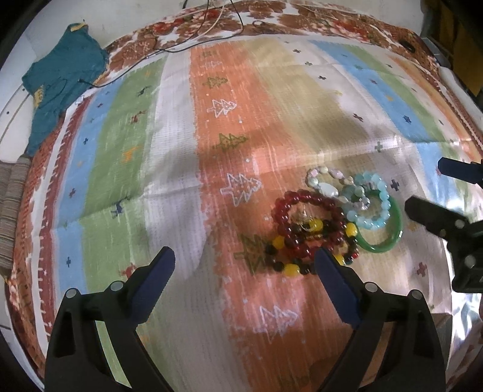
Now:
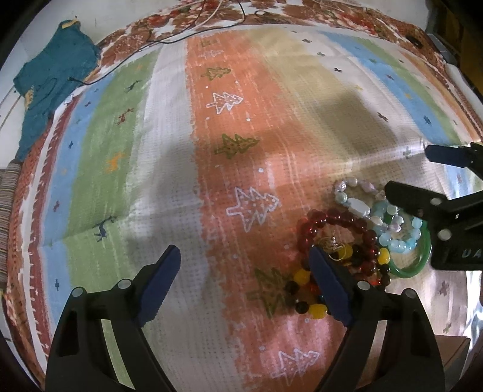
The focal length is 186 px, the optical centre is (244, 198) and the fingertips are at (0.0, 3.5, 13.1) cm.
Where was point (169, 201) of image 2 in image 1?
[176, 183]
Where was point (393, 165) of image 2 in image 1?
[363, 157]
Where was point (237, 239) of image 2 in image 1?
[228, 211]
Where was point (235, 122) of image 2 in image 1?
[230, 123]
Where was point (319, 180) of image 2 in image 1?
[295, 168]
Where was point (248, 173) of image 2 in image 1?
[238, 162]
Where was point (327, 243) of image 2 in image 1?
[300, 216]
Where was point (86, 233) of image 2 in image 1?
[103, 211]
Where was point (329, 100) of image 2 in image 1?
[309, 105]
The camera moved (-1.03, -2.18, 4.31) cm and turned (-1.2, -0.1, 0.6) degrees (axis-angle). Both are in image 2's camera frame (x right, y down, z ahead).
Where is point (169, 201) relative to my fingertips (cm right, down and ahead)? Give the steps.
Same point in image 1: (176, 183)
Lens distortion: small
Without the rotation = (176, 183) rotated by (1.2, 0.1, -0.6) degrees = (176, 180)
Shift in y = 180 - 201 = -21 px
Pixels from centre = 180 - 198 = -18 px
Depth = (focal length * move down - pixels from centre * move ahead) / shift = (186 * (-2.18) - (-18) * 4.31) / (-21) = (-405.48 - (-77.58)) / (-21) = -327.9 / (-21) = 15.6 cm
Right of the camera: about -6.7 cm
Down from the camera: about 0.3 cm
From the fingertips = (right, down, depth) - fingertips = (-6.7, 0.3, 15.6) - (0.0, 3.5, 13.1) = (-6.7, -3.2, 2.5) cm
Would the fingertips close on that exact spot? no
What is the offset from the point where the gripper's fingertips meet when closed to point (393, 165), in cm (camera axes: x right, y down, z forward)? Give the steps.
Same point in image 1: (363, 157)
Lens distortion: too large to triangulate
Estimated depth: about 15.0 cm
Right of the camera: about 15.9 cm
Down from the camera: about -3.5 cm
From the fingertips = (right, down, depth) - fingertips = (15.9, -3.5, 15.0) - (0.0, 3.5, 13.1) = (15.9, -7.0, 1.9) cm
Would the fingertips close on that exact spot? no
